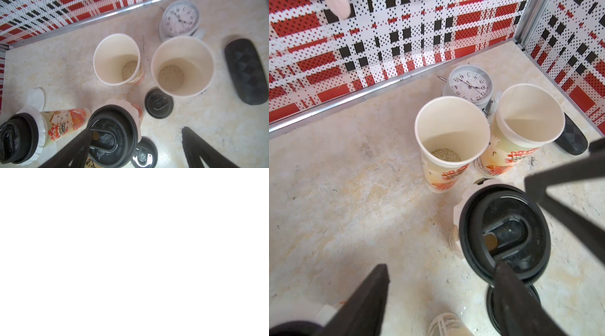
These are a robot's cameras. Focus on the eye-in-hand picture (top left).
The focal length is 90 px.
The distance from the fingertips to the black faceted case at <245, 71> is 32 cm.
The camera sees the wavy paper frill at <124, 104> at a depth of 16 cm.
